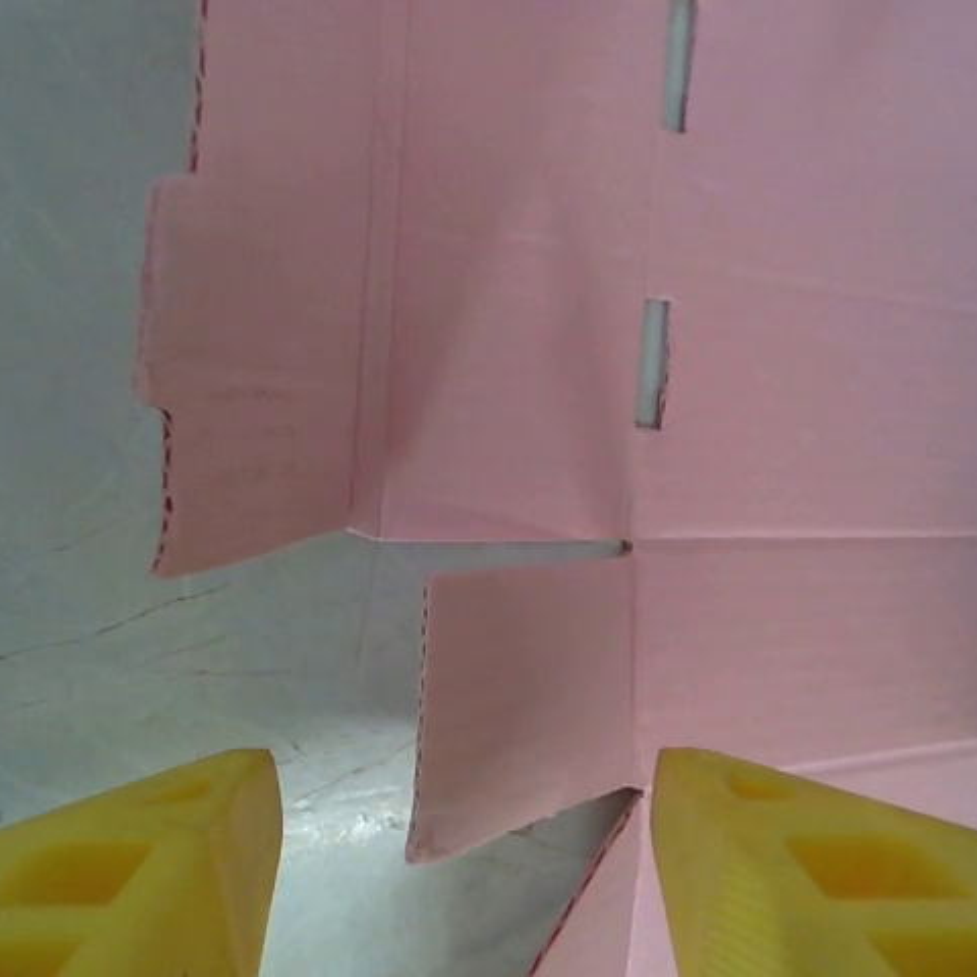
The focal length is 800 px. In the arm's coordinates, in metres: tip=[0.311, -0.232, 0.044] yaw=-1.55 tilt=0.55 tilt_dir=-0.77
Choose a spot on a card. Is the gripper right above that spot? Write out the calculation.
Card: pixel (522, 695)
Going straight down, the gripper lands at: (397, 724)
Error right in the image ≈ 0.017 m
Error up in the image ≈ 0.004 m
Image right, in the arm's axes = (cos(yaw), sin(yaw)) = (cos(-1.55), sin(-1.55)) = (0.021, -1.000)
Image up, in the arm's axes = (-sin(yaw), cos(yaw)) = (1.000, 0.021)
Move = error right × image right + error up × image up = 0.017 × (0.021, -1.000) + 0.004 × (1.000, 0.021) = (0.004, -0.017) m
New position = tip + move = (0.311, -0.232) + (0.004, -0.017) = (0.315, -0.249) m
Length of the move = √(0.004² + (-0.017)²) = 0.017 m
Lined up (within 0.02 m)? 0.017 < 0.02, so yes
